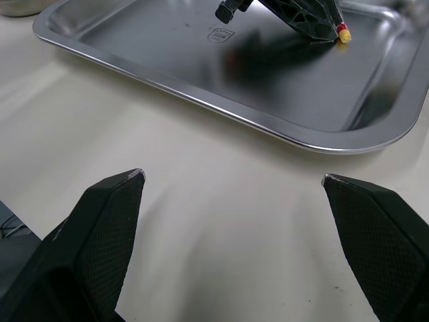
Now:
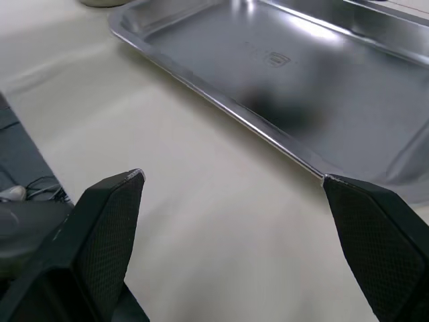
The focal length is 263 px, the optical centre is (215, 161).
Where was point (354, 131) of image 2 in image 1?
[309, 88]
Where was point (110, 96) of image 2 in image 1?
[58, 106]
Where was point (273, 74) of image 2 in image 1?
[220, 50]
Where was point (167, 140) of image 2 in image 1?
[129, 138]
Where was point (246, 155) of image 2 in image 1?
[211, 134]
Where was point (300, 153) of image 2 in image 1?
[262, 119]
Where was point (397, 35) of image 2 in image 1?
out of view
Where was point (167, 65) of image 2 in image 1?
[110, 61]
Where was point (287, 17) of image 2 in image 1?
out of view
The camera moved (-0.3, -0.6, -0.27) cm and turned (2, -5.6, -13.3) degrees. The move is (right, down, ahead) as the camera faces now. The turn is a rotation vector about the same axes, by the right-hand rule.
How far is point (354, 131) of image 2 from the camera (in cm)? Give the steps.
In image 1: (309, 88)
Lens distortion: small
With the camera's turn undone = (309, 88) rotated by (-2, 5.6, 13.3) degrees = (352, 122)
Parallax in y = 122 − 131 = -9 px, too small to triangulate
Depth ≈ 18.8 cm
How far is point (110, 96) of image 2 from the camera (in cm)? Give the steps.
In image 1: (58, 106)
Lens distortion: small
With the camera's turn undone = (58, 106) rotated by (-2, 5.6, 13.3) degrees = (107, 88)
Parallax in y = 88 − 96 = -8 px, too small to triangulate
Depth ≈ 22.7 cm
